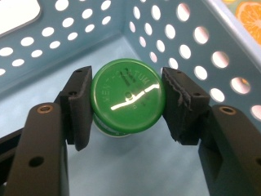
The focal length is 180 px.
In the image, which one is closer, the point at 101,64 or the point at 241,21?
the point at 101,64

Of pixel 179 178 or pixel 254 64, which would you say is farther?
pixel 179 178

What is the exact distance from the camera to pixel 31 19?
100 mm

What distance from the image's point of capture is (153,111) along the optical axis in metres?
0.092

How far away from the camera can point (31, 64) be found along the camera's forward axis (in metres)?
0.131

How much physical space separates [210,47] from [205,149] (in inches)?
1.91

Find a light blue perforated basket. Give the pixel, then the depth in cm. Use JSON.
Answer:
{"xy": [3, 53], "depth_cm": 10.8}

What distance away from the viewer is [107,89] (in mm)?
93

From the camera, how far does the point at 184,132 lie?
85 mm

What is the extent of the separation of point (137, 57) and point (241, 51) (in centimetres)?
8.9

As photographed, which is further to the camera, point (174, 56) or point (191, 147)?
point (191, 147)

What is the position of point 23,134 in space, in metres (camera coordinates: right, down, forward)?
(-0.038, 0.013, 0.060)

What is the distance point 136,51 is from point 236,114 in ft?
0.326

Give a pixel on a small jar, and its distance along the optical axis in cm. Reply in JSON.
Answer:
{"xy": [127, 102], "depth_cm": 9.2}

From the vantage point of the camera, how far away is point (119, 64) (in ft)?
0.322

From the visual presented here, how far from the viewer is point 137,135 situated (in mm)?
141

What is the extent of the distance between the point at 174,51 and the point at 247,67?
0.145 feet

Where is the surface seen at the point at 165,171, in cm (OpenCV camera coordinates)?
(2.7, 5.6, 13.8)

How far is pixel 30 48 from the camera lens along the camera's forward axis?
117mm
